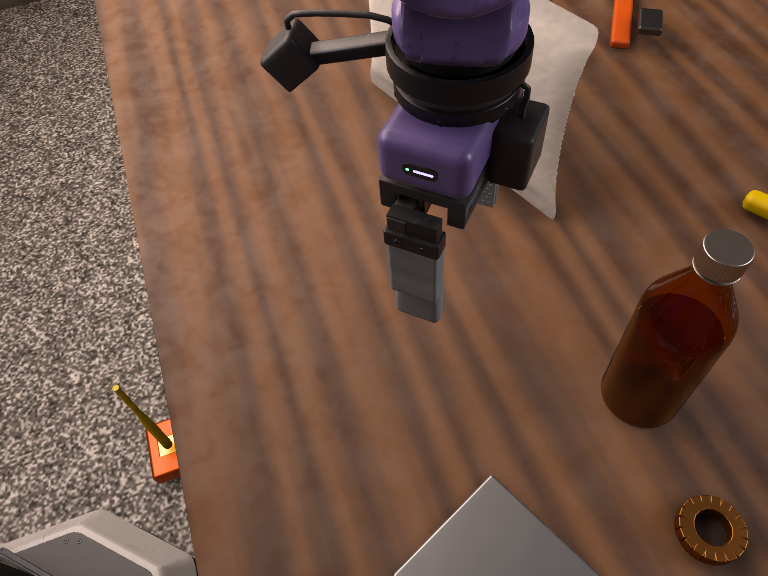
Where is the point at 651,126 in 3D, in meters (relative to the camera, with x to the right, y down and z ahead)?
(0.336, -0.203, 0.794)

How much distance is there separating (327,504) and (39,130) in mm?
2004

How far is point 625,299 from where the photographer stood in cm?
65.0

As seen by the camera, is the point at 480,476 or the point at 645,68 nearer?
the point at 480,476

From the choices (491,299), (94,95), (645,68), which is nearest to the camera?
(491,299)

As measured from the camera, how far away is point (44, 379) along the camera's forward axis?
1.54m

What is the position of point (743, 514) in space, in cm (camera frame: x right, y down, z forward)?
(29.7, 18.7, 52.4)

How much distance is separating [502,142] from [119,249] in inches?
65.08

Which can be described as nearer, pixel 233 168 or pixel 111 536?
pixel 233 168

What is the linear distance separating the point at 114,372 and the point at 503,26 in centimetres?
148.7

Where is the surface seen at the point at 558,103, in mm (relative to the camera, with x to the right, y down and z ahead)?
(165, -174, 598)

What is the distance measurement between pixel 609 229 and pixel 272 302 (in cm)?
38.0

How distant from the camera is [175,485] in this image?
1367 millimetres

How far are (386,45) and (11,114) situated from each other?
2.28m

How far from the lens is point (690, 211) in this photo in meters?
0.71

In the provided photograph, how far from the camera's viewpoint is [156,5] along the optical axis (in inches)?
40.42

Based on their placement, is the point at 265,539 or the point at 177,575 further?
the point at 177,575

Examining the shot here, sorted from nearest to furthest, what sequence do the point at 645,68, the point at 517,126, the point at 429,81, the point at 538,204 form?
the point at 429,81, the point at 517,126, the point at 538,204, the point at 645,68

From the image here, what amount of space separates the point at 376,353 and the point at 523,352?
14.5 cm

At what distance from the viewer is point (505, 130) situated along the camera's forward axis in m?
0.31

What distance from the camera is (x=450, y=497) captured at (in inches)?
21.51

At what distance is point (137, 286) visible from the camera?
5.527 feet

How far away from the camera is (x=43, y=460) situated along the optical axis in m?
1.42
